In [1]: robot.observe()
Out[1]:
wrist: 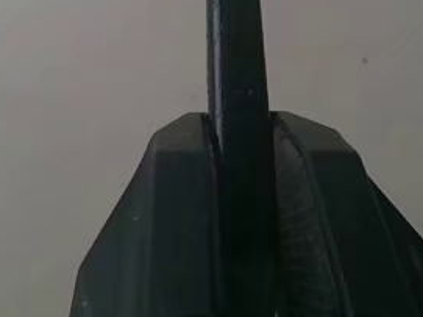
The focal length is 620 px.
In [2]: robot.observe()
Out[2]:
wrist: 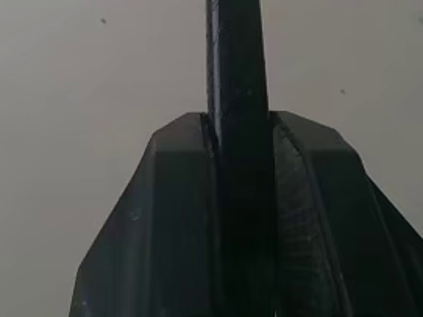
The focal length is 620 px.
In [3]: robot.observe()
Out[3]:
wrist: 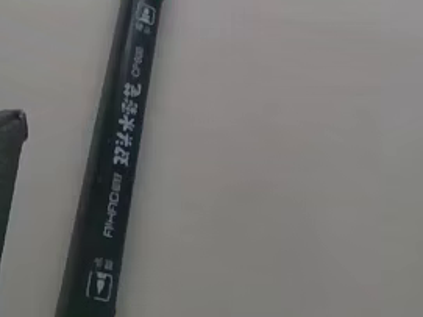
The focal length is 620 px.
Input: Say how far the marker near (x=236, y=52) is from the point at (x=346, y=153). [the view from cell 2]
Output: 1 in
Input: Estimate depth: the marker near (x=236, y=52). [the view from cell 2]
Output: 4 in
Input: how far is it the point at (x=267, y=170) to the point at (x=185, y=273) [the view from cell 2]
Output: 1 in
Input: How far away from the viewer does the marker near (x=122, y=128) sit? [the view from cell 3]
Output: 6 in
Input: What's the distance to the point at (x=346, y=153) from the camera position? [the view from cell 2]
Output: 3 in
